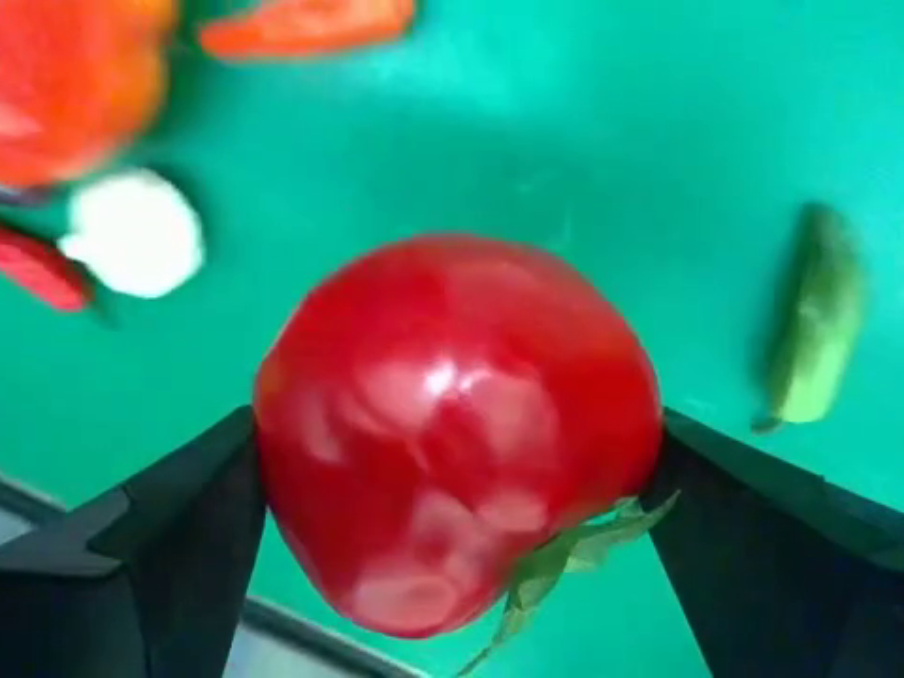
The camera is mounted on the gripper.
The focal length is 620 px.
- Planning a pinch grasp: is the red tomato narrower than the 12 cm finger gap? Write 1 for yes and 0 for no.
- 1
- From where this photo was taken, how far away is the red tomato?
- 7.9 cm
